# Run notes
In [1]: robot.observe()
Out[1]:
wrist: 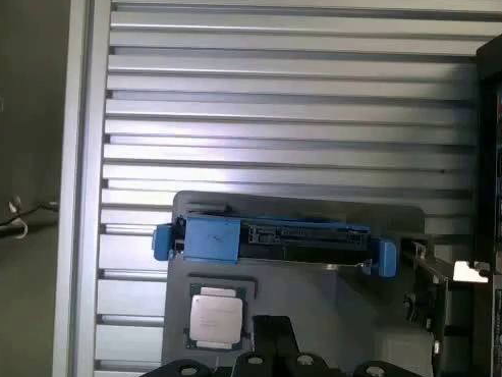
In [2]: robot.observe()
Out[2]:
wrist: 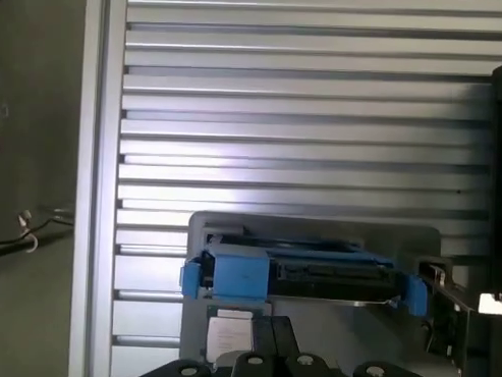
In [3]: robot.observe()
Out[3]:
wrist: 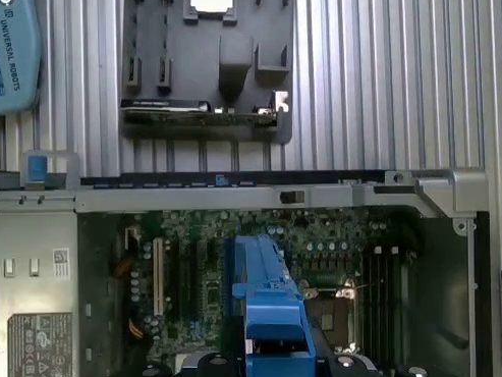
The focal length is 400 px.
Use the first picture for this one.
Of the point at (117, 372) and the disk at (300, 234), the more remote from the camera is the point at (117, 372).
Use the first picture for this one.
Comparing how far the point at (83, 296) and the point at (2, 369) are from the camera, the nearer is the point at (83, 296).
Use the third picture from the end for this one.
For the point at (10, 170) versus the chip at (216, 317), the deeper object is the point at (10, 170).
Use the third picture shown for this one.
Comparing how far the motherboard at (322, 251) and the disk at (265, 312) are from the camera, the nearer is the disk.
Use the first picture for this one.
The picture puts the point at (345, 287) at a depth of thirty-four centimetres.
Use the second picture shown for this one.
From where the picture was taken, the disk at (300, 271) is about twenty centimetres away.
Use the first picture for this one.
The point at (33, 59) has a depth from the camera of one hundred nineteen centimetres.
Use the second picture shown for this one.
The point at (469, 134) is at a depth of thirty-five centimetres.
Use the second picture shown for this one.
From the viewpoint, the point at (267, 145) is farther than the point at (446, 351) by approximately seven centimetres.
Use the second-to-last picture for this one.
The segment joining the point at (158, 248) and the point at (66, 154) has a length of ninety-eight centimetres.
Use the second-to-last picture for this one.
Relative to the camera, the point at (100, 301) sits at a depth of thirty-five centimetres.
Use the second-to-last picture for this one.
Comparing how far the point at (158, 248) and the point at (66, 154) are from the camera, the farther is the point at (66, 154).
